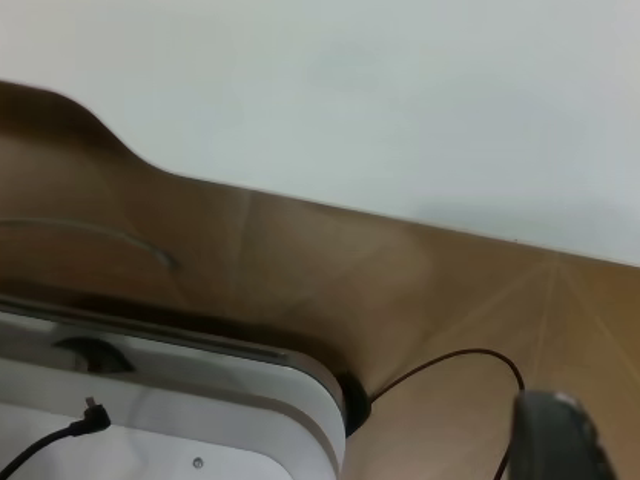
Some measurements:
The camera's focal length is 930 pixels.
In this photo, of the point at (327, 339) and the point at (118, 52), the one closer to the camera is the point at (118, 52).
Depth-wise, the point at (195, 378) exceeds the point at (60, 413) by 5.2 inches.
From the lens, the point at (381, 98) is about 15.2 inches away.
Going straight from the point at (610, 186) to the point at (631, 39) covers 2.4 inches.
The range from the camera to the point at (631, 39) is 14.9 inches.
